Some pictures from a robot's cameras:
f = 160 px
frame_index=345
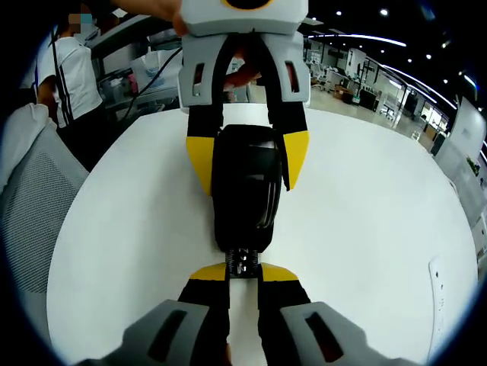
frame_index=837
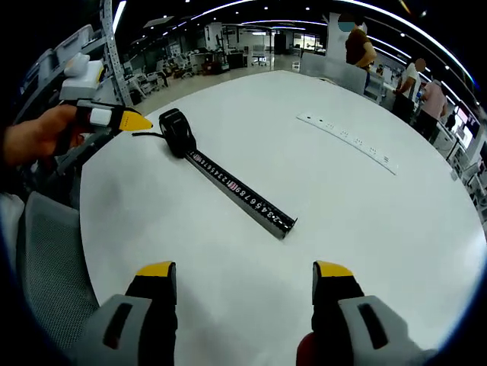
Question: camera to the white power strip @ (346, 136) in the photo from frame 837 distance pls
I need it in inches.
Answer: 13.2 in

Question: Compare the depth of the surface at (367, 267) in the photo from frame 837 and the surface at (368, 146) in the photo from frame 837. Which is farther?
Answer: the surface at (368, 146) in the photo from frame 837

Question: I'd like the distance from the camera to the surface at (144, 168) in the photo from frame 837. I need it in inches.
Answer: 11.3 in

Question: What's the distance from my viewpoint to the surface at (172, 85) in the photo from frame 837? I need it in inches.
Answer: 134.4 in

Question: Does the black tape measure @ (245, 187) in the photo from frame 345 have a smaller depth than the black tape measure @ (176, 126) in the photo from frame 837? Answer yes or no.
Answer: yes

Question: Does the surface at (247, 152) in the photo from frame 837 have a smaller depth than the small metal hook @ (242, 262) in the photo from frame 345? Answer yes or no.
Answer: no

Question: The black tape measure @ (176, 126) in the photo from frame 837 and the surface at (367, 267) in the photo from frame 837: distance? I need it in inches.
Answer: 15.0 in

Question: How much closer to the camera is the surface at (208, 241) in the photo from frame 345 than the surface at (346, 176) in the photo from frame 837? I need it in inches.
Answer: 4.5 in

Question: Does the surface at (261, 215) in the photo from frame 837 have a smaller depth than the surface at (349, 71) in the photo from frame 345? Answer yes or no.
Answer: yes

